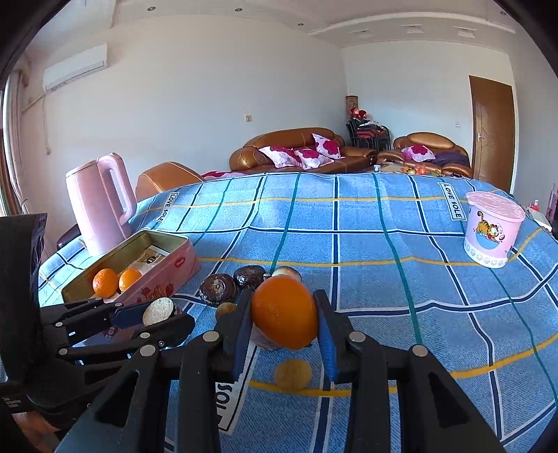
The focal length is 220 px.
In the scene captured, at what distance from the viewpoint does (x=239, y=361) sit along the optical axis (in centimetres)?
7.0

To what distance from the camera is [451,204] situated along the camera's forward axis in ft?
0.967

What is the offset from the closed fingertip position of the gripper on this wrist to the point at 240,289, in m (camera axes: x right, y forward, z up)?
(-0.045, 0.094, -0.017)

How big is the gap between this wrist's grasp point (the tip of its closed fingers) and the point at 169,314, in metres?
0.090

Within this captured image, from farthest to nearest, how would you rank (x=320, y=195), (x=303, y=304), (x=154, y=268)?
1. (x=320, y=195)
2. (x=154, y=268)
3. (x=303, y=304)

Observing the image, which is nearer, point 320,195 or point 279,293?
point 279,293

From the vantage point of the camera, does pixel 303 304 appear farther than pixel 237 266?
No

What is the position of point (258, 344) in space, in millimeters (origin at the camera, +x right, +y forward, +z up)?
(-19, 159, -84)

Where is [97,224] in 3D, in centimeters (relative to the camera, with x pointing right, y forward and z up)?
(-41.7, 35.0, 3.4)

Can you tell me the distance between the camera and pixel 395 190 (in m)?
0.344

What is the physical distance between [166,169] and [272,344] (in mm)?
1357

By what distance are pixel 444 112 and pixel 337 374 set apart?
427.9 centimetres

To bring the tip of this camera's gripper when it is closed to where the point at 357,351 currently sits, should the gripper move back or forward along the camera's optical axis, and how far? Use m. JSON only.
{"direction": "back", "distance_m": 0.064}

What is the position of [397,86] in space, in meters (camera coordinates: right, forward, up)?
(2.147, 2.765, 2.837)

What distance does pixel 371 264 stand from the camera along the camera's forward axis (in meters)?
0.241

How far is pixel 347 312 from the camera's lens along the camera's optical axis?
0.188m

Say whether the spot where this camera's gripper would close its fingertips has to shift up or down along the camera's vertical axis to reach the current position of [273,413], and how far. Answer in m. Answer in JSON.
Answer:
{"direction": "down", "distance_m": 0.087}

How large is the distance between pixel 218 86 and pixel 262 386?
287.5cm

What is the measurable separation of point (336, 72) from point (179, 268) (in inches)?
182.21

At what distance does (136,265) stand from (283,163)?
2.093 metres

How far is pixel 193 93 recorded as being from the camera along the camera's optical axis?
1904 mm

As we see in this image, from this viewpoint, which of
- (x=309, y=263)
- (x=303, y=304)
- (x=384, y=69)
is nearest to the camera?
(x=303, y=304)

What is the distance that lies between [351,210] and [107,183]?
0.518 meters

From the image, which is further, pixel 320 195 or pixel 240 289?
pixel 320 195

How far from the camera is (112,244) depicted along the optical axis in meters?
0.383

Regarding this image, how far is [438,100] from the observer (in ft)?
7.695

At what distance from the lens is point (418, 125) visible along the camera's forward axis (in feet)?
9.411
